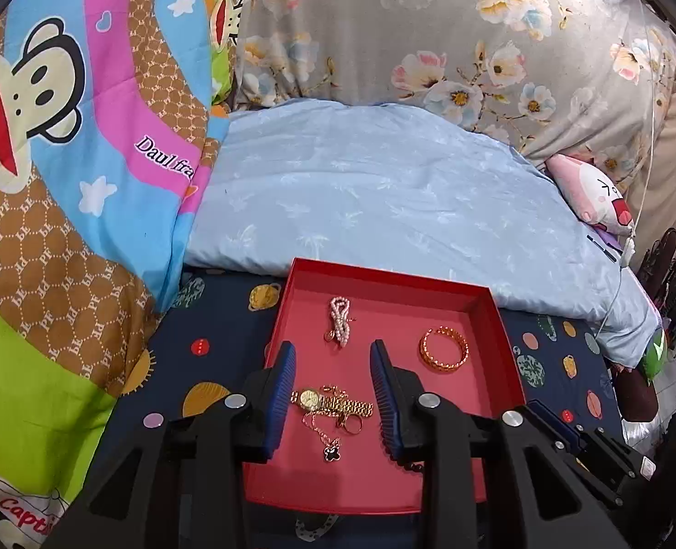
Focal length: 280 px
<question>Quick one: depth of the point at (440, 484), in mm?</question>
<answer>The depth is 46 mm.</answer>
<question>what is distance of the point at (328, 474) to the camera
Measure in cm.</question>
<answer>Estimated at 19.0 cm.</answer>
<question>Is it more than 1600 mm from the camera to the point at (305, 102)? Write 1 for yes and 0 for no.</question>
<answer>0</answer>
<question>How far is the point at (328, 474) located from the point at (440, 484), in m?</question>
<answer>Roughly 0.189 m in a straight line.</answer>
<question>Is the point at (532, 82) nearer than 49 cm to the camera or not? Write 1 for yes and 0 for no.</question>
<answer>0</answer>
